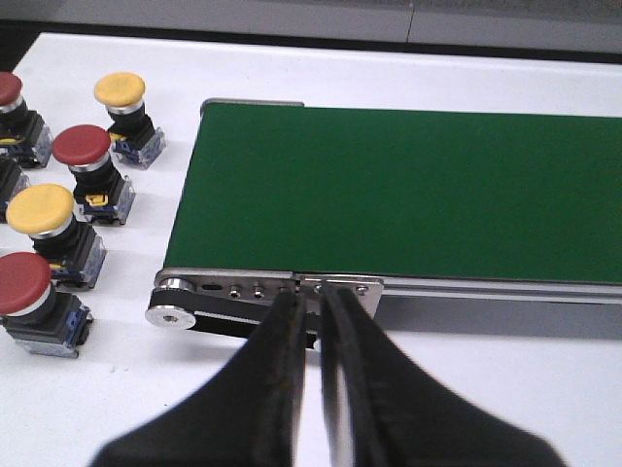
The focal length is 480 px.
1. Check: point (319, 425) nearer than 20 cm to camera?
No
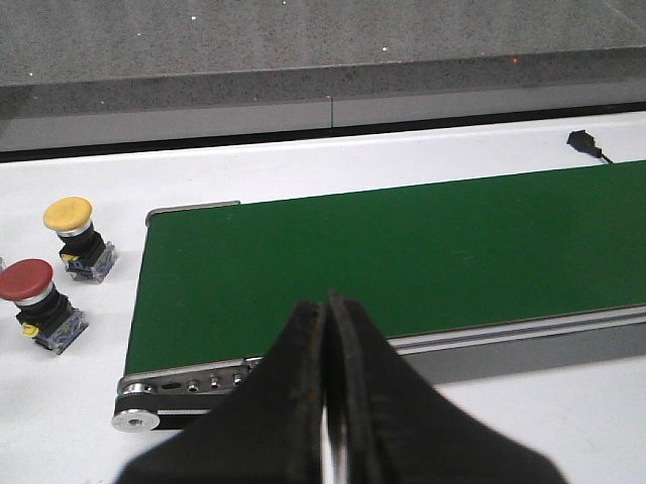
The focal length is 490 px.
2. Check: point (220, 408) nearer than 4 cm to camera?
No
